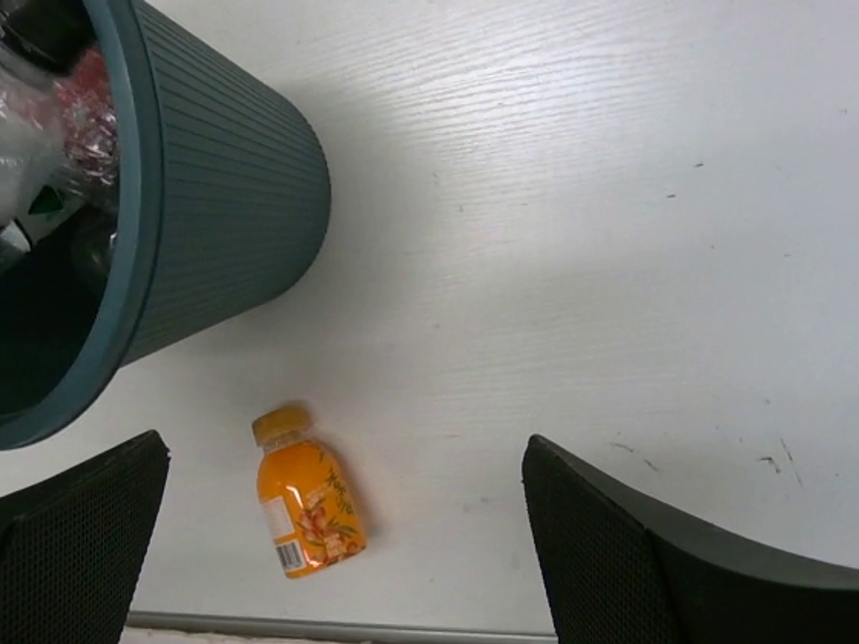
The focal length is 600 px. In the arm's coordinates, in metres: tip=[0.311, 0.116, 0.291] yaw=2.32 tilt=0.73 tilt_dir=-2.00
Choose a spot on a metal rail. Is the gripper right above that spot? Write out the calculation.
Metal rail: pixel (338, 634)
Spot straight below the gripper: (493, 318)
Gap right in the image ≈ -0.115 m
Gap up in the image ≈ -0.274 m
Image right, in the arm's axes = (cos(yaw), sin(yaw)) = (cos(2.32), sin(2.32)) = (-0.681, 0.732)
Image up, in the arm's axes = (-sin(yaw), cos(yaw)) = (-0.732, -0.681)
Move = gap right × image right + gap up × image up = -0.115 × (-0.681, 0.732) + (-0.274) × (-0.732, -0.681) = (0.279, 0.102) m
Goal = tip + move = (0.311, 0.116) + (0.279, 0.102) = (0.590, 0.218) m
Distance to move = √(0.279² + 0.102²) = 0.297 m
Lined up (within 0.02 m)? 0.297 ≥ 0.02, so no
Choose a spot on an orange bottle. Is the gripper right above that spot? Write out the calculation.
Orange bottle: pixel (307, 499)
Spot straight below the gripper: (493, 318)
Gap right in the image ≈ -0.113 m
Gap up in the image ≈ -0.124 m
Image right, in the arm's axes = (cos(yaw), sin(yaw)) = (cos(2.32), sin(2.32)) = (-0.681, 0.732)
Image up, in the arm's axes = (-sin(yaw), cos(yaw)) = (-0.732, -0.681)
Move = gap right × image right + gap up × image up = -0.113 × (-0.681, 0.732) + (-0.124) × (-0.732, -0.681) = (0.168, 0.002) m
Goal = tip + move = (0.311, 0.116) + (0.168, 0.002) = (0.479, 0.118) m
Distance to move = √(0.168² + 0.002²) = 0.168 m
Lined up (within 0.02 m)? 0.168 ≥ 0.02, so no
